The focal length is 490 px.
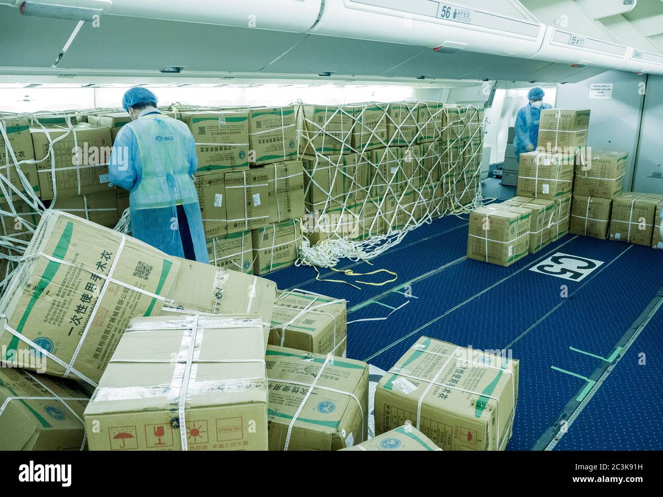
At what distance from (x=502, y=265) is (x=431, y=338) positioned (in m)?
3.42

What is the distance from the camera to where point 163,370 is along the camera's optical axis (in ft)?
6.15

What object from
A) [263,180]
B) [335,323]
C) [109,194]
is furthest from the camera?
[263,180]

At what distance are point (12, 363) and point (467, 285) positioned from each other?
4456 mm

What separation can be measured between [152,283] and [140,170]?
1692mm

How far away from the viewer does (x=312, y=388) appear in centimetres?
241

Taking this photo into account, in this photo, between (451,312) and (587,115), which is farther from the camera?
(587,115)

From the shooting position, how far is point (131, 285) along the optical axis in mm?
2332

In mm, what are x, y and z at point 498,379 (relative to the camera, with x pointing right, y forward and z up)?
(854, 2519, -667)

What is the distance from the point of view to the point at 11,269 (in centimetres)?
357

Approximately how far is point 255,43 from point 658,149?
643 cm

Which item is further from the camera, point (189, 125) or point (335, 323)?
point (189, 125)

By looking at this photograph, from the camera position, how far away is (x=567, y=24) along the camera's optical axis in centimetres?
491

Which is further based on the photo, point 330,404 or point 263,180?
point 263,180

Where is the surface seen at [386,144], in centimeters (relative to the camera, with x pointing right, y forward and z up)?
(77, 699, 147)

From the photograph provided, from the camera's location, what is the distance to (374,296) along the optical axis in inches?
203

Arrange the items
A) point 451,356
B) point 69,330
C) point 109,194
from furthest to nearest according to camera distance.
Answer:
point 109,194 → point 451,356 → point 69,330

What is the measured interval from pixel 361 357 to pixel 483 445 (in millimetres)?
1797

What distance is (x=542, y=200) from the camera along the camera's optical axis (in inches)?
267

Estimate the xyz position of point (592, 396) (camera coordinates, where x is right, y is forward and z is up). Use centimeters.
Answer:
(184, 350, -105)

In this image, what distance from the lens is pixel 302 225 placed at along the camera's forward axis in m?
6.35

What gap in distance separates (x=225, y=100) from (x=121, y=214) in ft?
10.2
